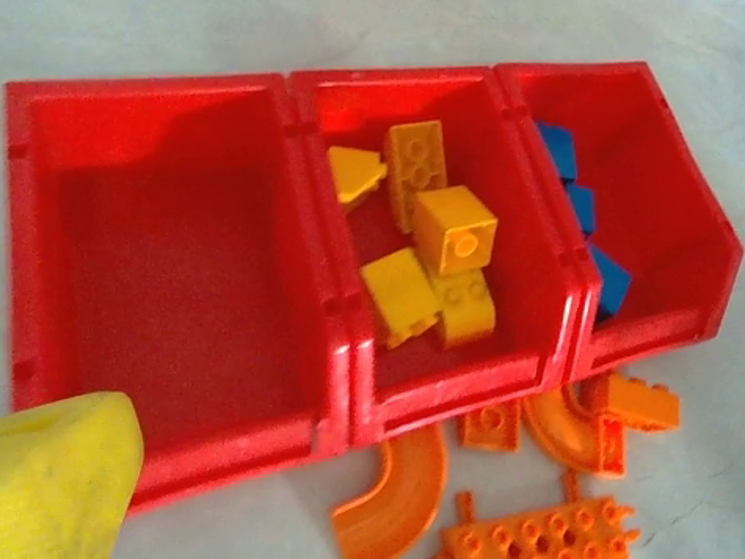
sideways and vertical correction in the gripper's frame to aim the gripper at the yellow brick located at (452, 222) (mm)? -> It's 6 millimeters right and 86 millimeters down.
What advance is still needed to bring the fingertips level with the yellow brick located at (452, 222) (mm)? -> 222 millimeters forward.
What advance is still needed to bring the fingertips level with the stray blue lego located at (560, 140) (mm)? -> 318 millimeters forward.
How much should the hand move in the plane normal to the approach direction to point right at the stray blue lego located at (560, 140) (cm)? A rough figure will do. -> Move 8 centimeters right and 8 centimeters down.
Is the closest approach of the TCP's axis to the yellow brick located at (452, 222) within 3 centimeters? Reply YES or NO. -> NO
